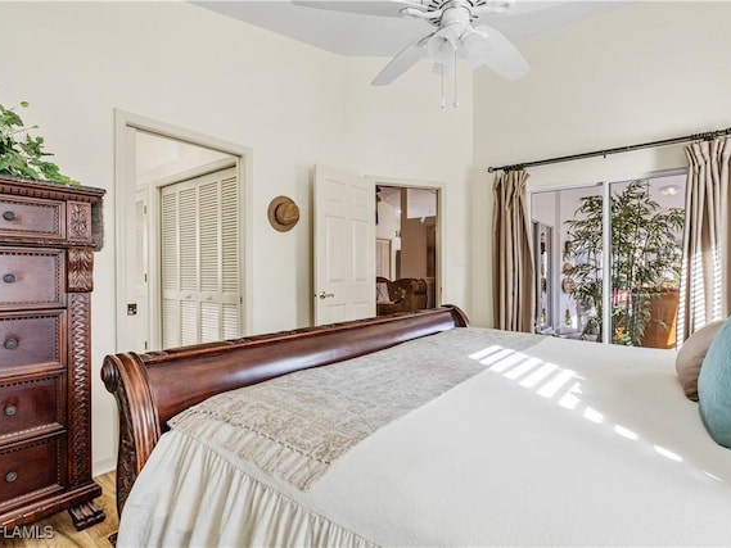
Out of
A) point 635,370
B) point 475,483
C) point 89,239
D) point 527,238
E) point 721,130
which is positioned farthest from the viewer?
point 527,238

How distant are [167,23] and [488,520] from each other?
333 centimetres

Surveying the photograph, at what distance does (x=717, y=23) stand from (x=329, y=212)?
3.25 m

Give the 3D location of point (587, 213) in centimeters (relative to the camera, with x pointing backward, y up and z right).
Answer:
(-360, 55, 204)

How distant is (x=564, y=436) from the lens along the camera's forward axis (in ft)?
2.87

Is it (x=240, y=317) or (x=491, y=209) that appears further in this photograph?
(x=491, y=209)

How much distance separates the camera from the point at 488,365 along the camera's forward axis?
150cm

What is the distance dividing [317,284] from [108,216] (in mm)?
1530

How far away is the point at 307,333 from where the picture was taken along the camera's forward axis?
5.37ft

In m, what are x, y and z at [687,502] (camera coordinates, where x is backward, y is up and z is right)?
(-0.63, -0.37, 0.52)

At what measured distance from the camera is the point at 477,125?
163 inches

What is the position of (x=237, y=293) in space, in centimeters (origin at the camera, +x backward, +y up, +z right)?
(-336, -16, -107)

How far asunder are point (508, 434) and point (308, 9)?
331cm

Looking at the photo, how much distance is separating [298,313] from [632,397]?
108 inches

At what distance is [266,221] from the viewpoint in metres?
3.30

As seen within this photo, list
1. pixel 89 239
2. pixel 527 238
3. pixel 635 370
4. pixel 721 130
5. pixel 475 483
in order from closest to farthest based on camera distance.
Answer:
pixel 475 483
pixel 635 370
pixel 89 239
pixel 721 130
pixel 527 238

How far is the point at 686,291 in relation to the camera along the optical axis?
292 centimetres

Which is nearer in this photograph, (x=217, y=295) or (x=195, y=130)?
(x=195, y=130)

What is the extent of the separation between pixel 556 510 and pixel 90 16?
10.6ft

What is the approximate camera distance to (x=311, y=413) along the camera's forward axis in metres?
1.02

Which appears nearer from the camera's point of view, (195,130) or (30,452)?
(30,452)

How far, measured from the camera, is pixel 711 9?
2.91 m

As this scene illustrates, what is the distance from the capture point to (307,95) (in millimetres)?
3599
